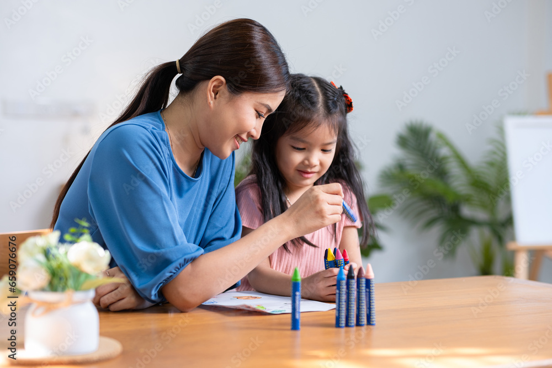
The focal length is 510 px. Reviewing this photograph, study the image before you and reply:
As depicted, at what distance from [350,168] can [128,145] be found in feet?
2.81

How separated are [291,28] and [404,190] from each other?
4.82 ft

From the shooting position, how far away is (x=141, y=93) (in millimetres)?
1338

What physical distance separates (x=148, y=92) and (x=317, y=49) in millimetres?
2621

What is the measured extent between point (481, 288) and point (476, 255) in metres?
2.78

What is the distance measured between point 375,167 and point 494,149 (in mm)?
984

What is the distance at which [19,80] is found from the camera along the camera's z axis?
10.3 ft

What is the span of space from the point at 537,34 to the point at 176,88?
151 inches

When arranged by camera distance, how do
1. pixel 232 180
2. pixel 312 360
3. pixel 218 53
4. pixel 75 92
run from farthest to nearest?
pixel 75 92, pixel 232 180, pixel 218 53, pixel 312 360

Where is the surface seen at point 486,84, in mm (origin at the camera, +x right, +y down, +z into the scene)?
(1706, -812, 4125)

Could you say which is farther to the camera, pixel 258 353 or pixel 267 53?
pixel 267 53

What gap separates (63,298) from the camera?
28.5 inches

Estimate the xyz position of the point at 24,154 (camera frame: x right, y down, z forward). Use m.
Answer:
(-1.58, -0.19, 3.18)

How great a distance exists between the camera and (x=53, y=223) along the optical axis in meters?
1.36

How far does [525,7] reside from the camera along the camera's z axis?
13.8ft

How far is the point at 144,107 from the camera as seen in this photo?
52.8 inches

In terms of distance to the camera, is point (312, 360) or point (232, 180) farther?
point (232, 180)

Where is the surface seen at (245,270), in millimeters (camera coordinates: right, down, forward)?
(-68, 190, 1119)

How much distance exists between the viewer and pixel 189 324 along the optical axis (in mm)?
1002

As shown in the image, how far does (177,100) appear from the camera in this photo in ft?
4.28

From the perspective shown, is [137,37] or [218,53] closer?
[218,53]

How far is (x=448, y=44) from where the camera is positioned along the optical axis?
4.04m

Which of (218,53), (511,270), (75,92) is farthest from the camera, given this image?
(511,270)
